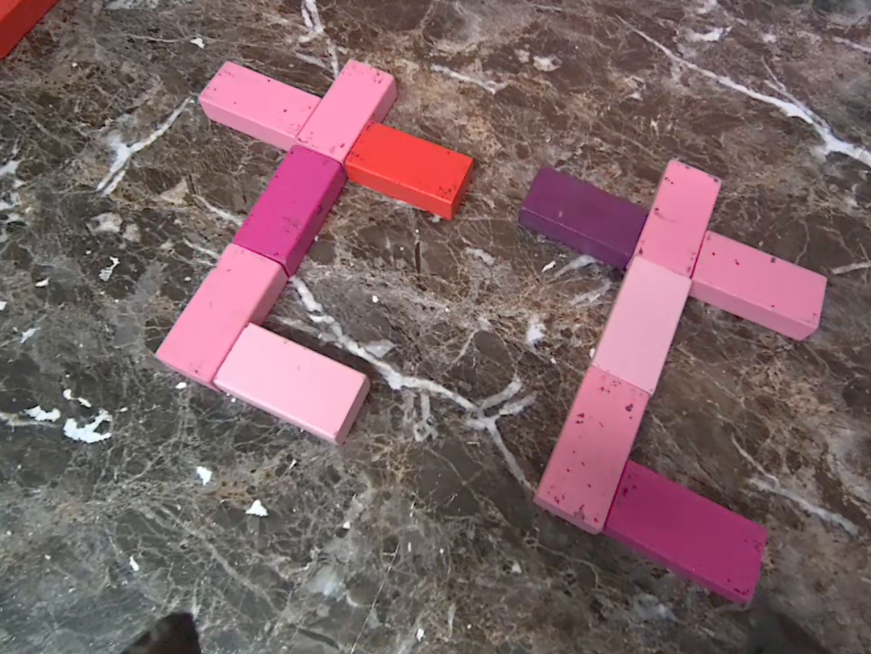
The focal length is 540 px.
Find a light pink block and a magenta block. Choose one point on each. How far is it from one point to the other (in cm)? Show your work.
Light pink block: pixel (237, 293), depth ~ 25.0 cm
Magenta block: pixel (666, 522), depth ~ 21.9 cm
Difference across the image ~ 20.6 cm
Depth difference = 25.0 - 21.9 = 3.1 cm
Total distance = sqrt(difference across the image**2 + depth difference**2) = sqrt(20.6**2 + 3.1**2) = 20.8 cm
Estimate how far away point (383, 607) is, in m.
0.218
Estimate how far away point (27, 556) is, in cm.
22.0
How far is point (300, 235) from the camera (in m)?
0.264
